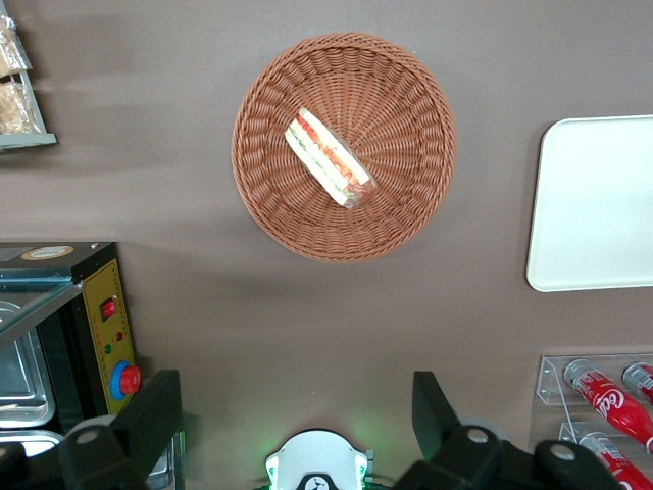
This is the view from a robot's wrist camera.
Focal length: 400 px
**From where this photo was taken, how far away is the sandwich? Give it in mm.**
477 mm from the camera.

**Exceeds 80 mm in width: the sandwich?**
no

